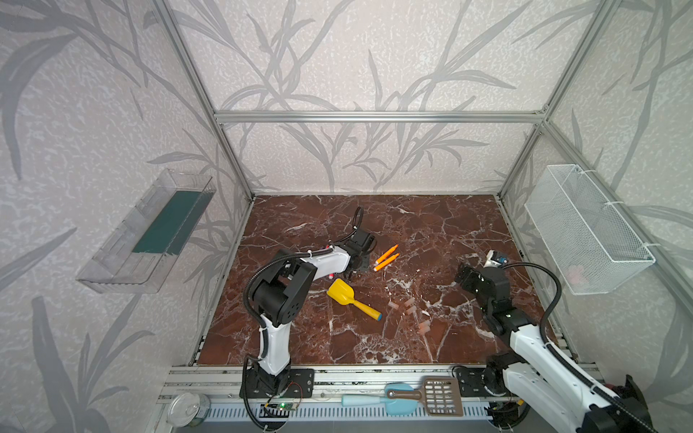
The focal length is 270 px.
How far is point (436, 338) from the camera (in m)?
0.834
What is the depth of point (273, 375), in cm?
63.0
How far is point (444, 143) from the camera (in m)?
1.084
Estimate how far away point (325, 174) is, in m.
1.201
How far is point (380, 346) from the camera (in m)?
0.821
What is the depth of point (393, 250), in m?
1.038
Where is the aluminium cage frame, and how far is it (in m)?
(248, 190), 1.235 m
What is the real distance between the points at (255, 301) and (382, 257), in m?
0.562
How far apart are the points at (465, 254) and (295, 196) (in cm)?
78.0
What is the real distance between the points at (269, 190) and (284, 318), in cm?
87.8
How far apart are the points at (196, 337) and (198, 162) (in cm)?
58.9
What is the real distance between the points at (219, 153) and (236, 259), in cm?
42.1
